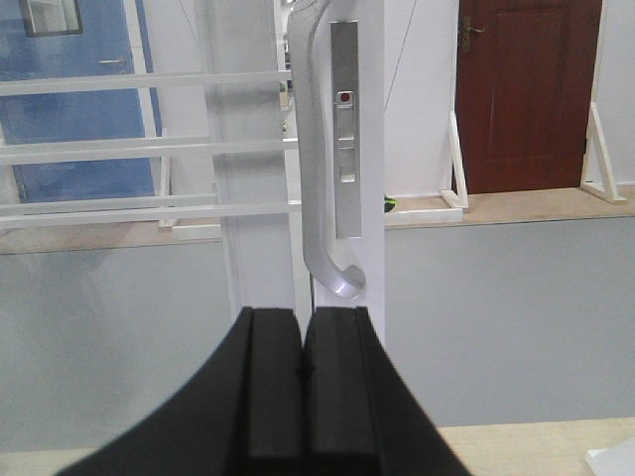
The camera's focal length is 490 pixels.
How far is the point at (271, 179) from where the picture was taken?
0.50 metres
How far does the point at (472, 245) lie from the point of view of this shot?
2.50 metres
Let me know the depth of the point at (444, 343).
1.68 metres
Relative to the camera, is the point at (429, 341) nearer than the point at (112, 190)? True or false?
false
Which is nearer to us in this shot, the point at (243, 98) or the point at (573, 352)?
the point at (243, 98)
